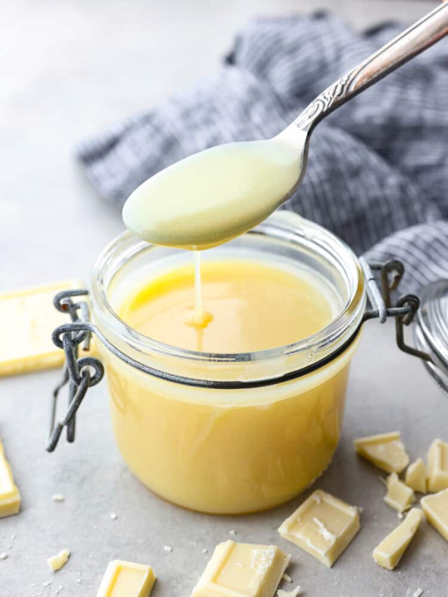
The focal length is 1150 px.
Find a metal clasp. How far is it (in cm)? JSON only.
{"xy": [73, 363], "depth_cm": 37.5}
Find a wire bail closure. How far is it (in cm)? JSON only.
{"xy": [94, 368], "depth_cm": 37.9}
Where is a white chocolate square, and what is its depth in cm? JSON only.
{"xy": [322, 526], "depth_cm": 39.0}
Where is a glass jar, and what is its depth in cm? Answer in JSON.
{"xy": [229, 394], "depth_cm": 36.2}
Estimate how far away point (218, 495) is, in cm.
39.1
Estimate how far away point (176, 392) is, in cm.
36.6
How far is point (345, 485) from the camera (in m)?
0.416
